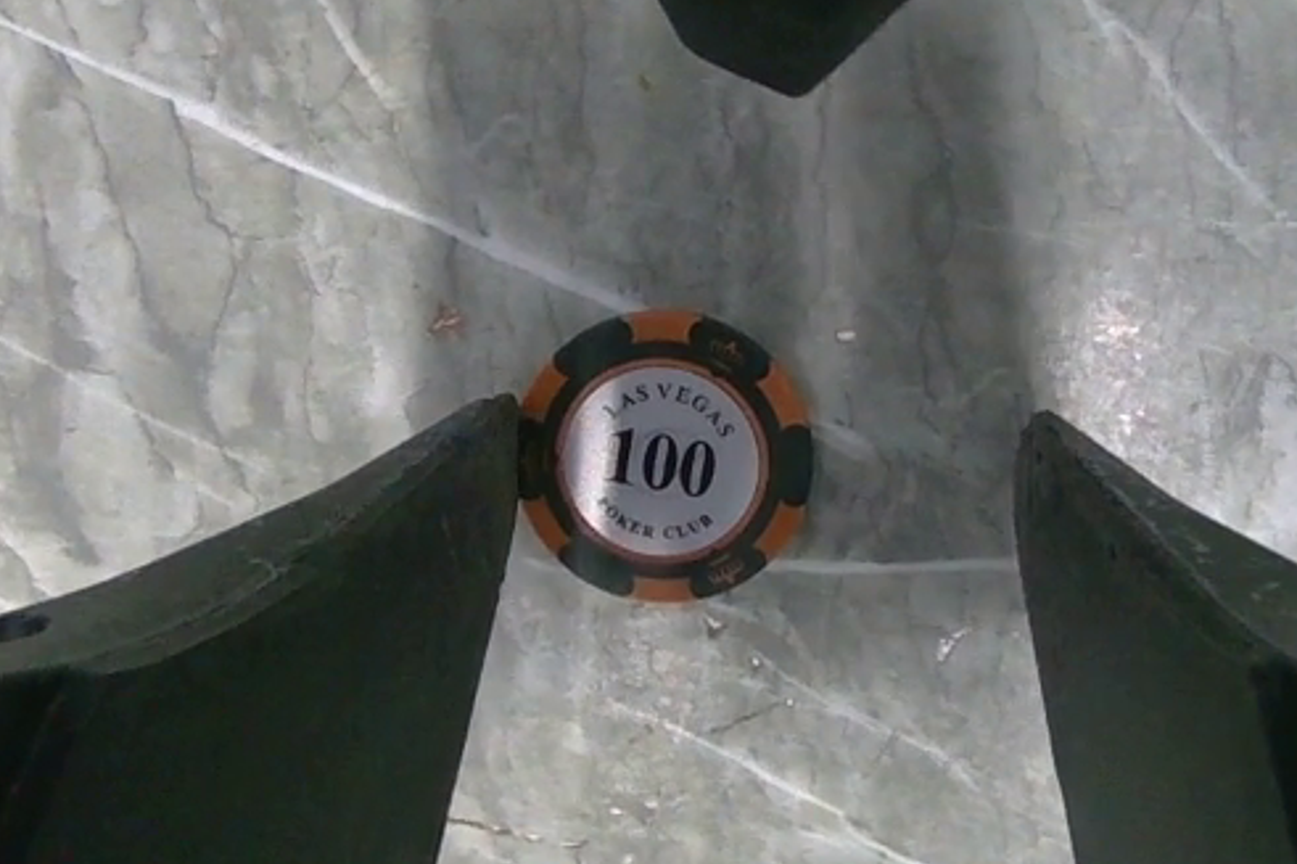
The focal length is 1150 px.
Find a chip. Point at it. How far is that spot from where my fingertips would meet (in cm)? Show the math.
Where the fingertips would meet: at (763, 432), depth ≈ 14.9 cm
Chip: at (661, 429), depth ≈ 15.1 cm
Ahead = object depth - fingertip depth = 15.1 - 14.9 = 0.2 cm
Right of the fingertips ≈ -1.4 cm
Down from the fingertips ≈ 0.0 cm
Straight-line distance = sqrt(ahead^2 + right^2 + down^2) = sqrt(0.2^2 + (-1.4)^2 + 0.0^2) = 1.4 cm
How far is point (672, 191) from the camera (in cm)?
14.8
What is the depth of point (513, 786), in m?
0.162
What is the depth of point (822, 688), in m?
0.160
